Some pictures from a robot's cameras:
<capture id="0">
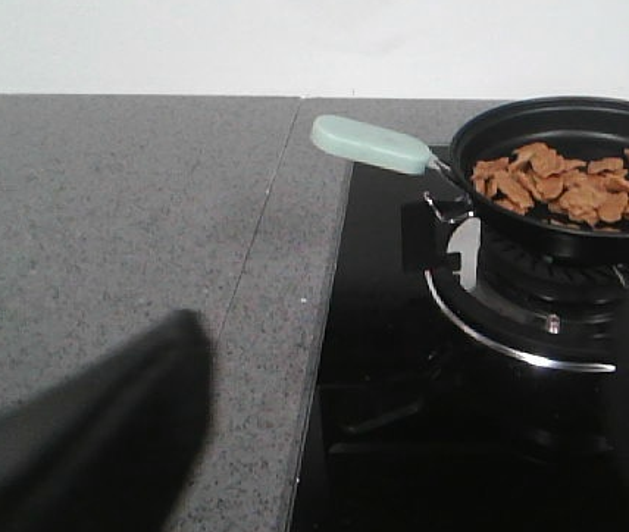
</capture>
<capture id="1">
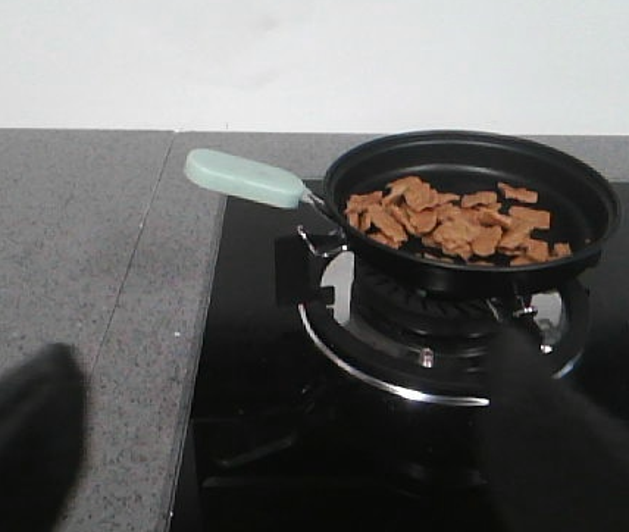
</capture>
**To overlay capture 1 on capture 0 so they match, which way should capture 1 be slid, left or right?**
right

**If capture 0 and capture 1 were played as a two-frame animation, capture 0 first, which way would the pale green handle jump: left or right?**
left

